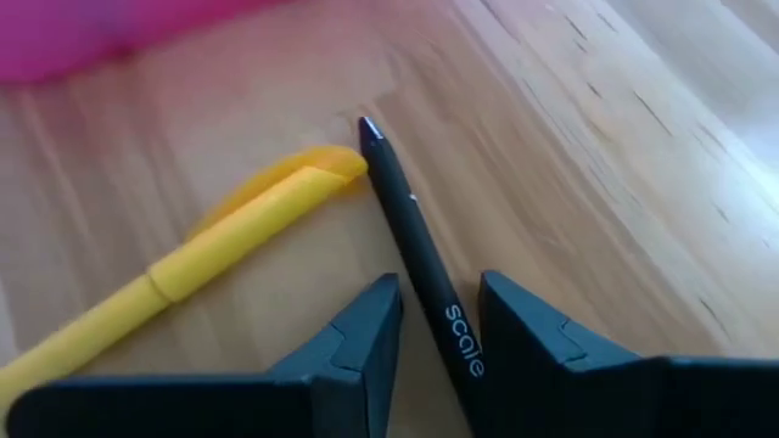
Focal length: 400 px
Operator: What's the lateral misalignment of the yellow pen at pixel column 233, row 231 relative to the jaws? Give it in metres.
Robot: Just about 0.048 metres to the left.
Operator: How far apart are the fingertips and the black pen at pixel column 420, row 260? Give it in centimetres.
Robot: 1.9 centimetres.
